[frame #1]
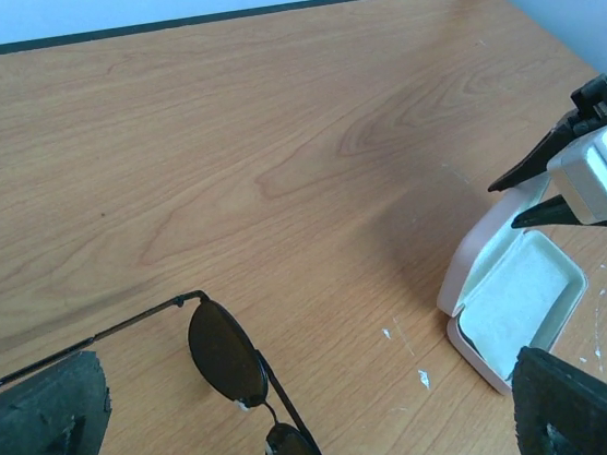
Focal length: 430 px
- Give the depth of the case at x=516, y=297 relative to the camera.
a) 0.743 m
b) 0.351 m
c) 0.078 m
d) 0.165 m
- b)
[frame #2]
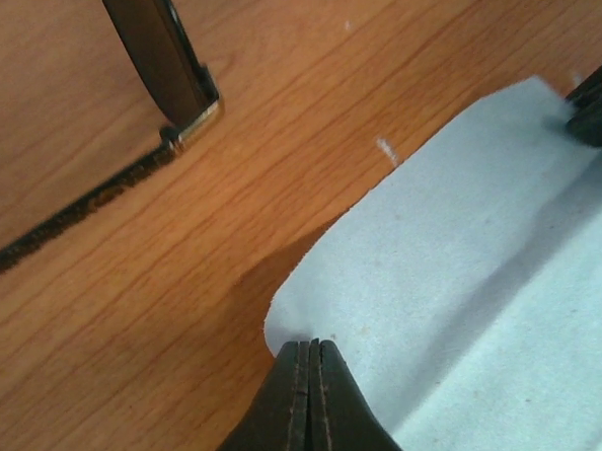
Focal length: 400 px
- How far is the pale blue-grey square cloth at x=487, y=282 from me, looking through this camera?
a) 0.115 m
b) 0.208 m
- a)
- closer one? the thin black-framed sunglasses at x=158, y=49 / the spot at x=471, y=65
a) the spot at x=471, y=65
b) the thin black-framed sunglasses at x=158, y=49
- b)
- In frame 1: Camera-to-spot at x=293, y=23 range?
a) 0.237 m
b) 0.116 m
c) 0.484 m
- c)
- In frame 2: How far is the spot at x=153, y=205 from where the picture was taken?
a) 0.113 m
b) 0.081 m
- a)
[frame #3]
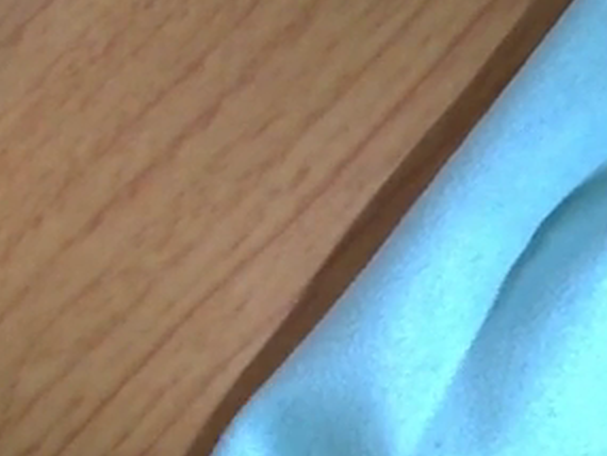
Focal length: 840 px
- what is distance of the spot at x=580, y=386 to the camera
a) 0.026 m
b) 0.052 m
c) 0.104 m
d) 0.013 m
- c)
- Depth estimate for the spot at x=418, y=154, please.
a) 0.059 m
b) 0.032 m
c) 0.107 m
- c)
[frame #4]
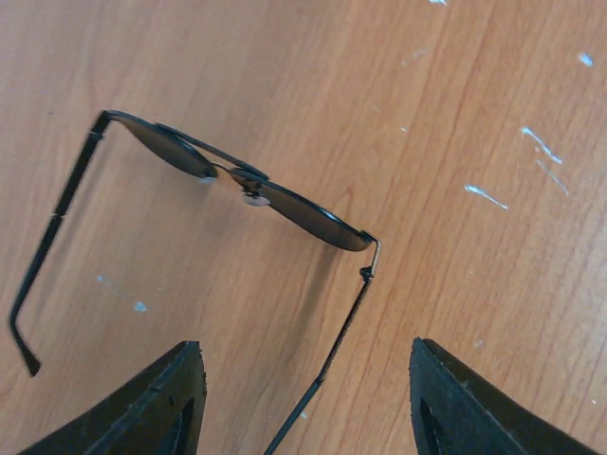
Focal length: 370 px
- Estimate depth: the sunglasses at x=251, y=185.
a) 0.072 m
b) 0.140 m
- b)
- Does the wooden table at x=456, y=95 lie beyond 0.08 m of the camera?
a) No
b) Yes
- b)
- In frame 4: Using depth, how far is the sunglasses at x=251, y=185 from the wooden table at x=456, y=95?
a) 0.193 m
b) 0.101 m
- b)
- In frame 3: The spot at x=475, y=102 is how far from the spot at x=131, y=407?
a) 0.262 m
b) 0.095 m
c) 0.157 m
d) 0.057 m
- d)
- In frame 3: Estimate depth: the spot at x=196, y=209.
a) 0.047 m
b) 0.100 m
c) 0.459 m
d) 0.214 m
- b)
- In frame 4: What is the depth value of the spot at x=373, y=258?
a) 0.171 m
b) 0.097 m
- a)
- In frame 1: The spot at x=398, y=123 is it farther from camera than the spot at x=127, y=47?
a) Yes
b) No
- a)
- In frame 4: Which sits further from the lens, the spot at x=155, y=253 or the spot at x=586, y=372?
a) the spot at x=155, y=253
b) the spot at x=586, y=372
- a)
